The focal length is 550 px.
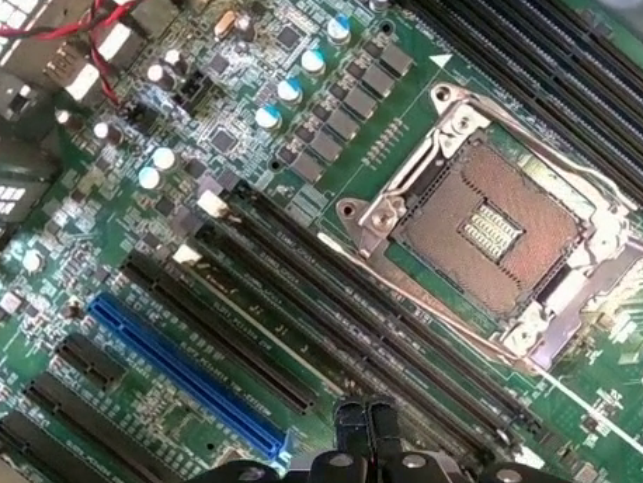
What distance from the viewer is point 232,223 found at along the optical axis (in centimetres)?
20.5

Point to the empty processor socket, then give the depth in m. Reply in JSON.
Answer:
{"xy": [493, 222], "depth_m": 0.210}

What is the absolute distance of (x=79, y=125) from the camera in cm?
21.2

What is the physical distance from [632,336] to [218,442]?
16.7 cm

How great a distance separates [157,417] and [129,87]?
0.422 ft

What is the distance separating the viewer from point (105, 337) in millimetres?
216

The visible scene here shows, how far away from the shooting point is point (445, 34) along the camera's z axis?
0.673ft

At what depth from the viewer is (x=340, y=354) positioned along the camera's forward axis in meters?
0.213

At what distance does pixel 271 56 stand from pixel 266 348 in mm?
111

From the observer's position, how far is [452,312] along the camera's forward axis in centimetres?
20.9

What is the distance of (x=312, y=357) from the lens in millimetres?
211

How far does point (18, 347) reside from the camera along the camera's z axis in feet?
0.709

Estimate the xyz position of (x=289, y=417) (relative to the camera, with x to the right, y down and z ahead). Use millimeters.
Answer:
(-12, 69, 215)

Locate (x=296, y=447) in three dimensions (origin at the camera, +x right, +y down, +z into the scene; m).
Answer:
(-0.009, 0.080, 0.210)

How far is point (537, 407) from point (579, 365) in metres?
0.023
